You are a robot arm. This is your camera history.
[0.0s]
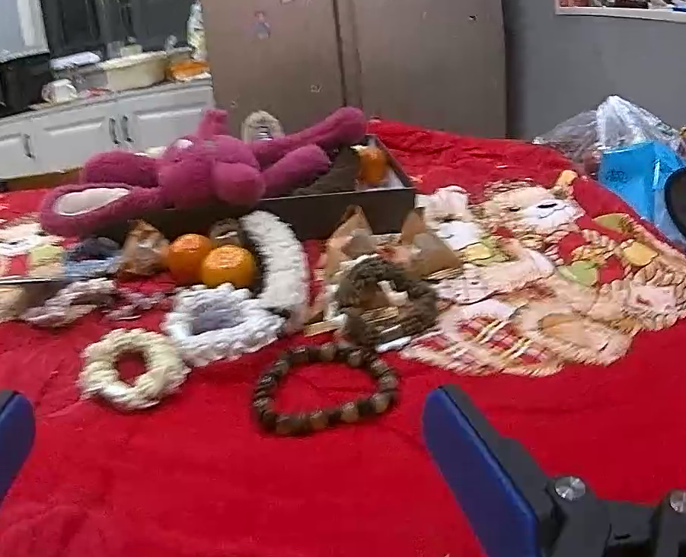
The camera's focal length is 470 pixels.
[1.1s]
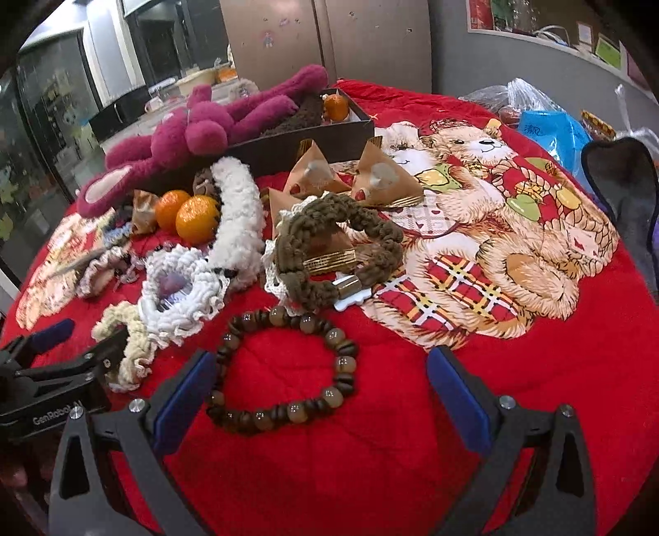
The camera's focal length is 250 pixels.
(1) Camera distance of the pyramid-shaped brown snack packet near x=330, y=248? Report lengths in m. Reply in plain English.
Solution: Relative to the camera, the pyramid-shaped brown snack packet near x=330, y=248 sits at a depth of 0.140 m.
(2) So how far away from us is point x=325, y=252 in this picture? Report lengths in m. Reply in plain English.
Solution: Relative to the camera, point x=325, y=252 sits at a depth of 0.141 m.
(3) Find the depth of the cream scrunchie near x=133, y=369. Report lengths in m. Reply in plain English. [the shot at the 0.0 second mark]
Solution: The cream scrunchie near x=133, y=369 appears at a camera distance of 0.258 m.
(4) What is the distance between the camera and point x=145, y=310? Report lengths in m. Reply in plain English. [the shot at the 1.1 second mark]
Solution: The camera sees point x=145, y=310 at a depth of 0.127 m.
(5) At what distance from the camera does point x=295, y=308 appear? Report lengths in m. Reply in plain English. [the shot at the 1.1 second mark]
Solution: The camera is separated from point x=295, y=308 by 0.120 m.
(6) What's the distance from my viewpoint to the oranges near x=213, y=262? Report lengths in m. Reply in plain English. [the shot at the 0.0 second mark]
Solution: The oranges near x=213, y=262 lies at roughly 0.330 m from the camera.
